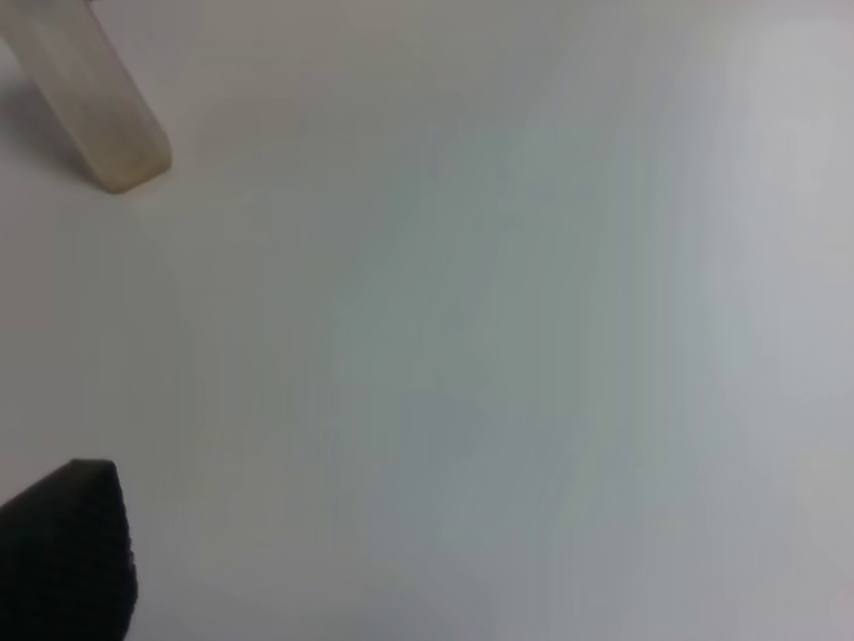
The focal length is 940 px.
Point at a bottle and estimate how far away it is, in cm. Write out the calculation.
Position in the image: (83, 80)
Edges: (34, 81), (108, 41)
Apparent size = √((108 - 34)² + (81 - 41)²) = 84 px
True size ≈ 4.1 cm
Depth = focal length × true size / apparent size = 940 × 4.1 / 84 = 45.9 cm
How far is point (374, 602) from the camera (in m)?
0.368
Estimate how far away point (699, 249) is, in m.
0.464
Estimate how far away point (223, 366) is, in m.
0.447
